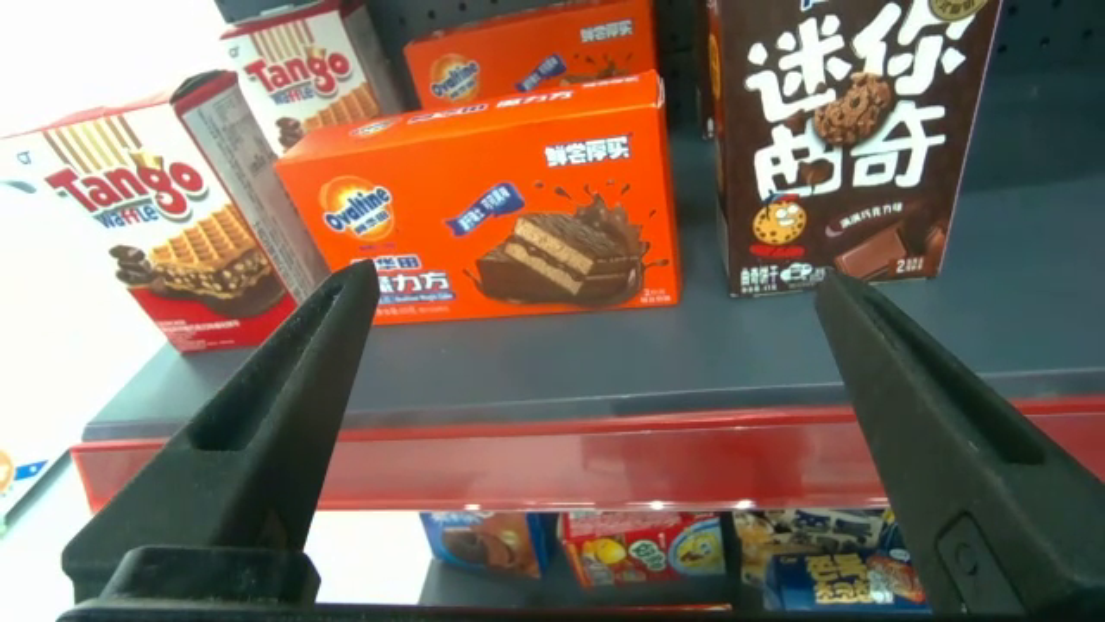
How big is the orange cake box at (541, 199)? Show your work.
Actual size ~ 17.4 cm
Endpoints: (304, 222), (670, 187)
Apparent size = sqrt((670 - 304)**2 + (222 - 187)**2) = 368 px
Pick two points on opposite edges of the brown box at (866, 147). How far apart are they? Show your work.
Actual size ~ 9.2 cm
Endpoints: (717, 147), (966, 147)
Apparent size = 966 - 717 = 249 px
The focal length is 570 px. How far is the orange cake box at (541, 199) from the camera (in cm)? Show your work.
Distance = focal length * actual size / apparent size = 570 * 17.4 / 368 = 27.0 cm
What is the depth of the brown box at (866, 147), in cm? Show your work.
Distance = focal length * actual size / apparent size = 570 * 9.2 / 249 = 21.1 cm
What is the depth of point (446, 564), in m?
0.648
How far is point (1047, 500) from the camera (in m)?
0.072
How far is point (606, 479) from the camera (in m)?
0.237
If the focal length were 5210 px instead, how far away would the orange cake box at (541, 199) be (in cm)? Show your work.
Distance = focal length * actual size / apparent size = 5210 * 17.4 / 368 = 246.3 cm
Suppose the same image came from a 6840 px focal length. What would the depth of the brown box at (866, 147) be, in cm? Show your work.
Distance = focal length * actual size / apparent size = 6840 * 9.2 / 249 = 252.7 cm
